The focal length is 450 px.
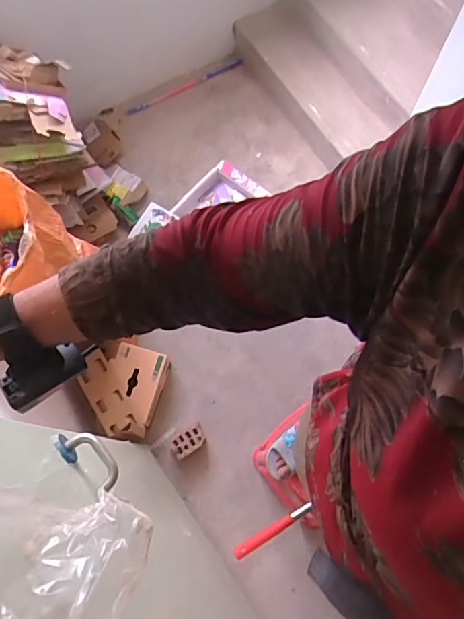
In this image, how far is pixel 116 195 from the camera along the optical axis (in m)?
2.341

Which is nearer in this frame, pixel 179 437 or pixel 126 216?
pixel 179 437

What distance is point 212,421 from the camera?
1903 mm

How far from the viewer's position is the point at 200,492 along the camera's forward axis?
172.6 centimetres

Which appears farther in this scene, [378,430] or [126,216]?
[126,216]

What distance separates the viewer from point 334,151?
238.4 cm

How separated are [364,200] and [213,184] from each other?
7.270ft

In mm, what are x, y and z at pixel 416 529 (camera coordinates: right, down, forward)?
(95, 113, 231)

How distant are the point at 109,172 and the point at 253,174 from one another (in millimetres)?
747

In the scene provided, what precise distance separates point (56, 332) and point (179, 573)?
123.7cm

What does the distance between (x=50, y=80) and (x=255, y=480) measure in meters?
1.824

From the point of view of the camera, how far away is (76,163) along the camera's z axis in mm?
1931

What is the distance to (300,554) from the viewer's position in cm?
172.5

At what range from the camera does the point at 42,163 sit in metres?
1.811

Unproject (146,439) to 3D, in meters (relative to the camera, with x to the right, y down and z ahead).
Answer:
(-0.346, 0.522, 1.812)

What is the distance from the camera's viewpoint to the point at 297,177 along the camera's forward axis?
2.480 m

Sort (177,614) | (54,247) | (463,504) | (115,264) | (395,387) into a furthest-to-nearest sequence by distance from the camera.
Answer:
(54,247) > (177,614) > (115,264) > (395,387) > (463,504)

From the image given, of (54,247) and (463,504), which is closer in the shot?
(463,504)

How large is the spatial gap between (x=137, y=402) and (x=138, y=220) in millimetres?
913

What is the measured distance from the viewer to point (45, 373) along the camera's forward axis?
0.379 m

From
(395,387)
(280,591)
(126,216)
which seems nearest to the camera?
(395,387)

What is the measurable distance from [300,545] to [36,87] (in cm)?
205.3

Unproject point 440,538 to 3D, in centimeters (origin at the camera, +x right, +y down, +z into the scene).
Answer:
(10.2, 11.2, 22.0)
